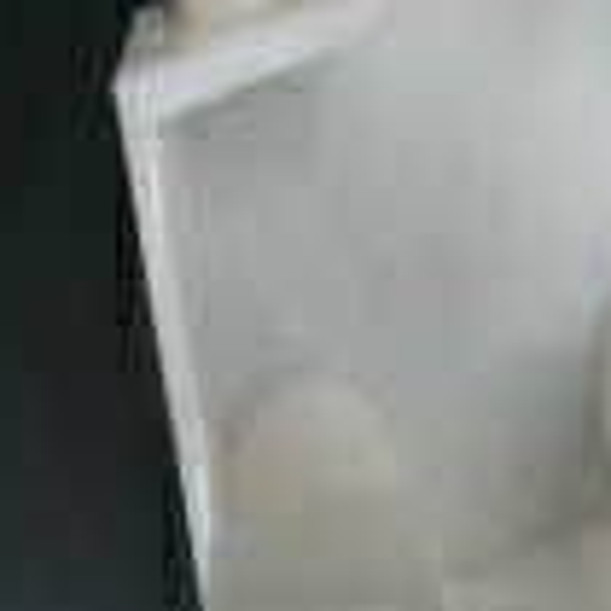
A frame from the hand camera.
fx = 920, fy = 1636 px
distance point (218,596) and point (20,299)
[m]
around 0.054 metres

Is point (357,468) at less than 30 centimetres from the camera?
yes

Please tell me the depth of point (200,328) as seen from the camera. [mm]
around 141 millimetres

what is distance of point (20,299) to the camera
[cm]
around 15.4 centimetres

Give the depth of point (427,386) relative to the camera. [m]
around 0.159 metres

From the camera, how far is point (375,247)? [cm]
around 15.5 centimetres

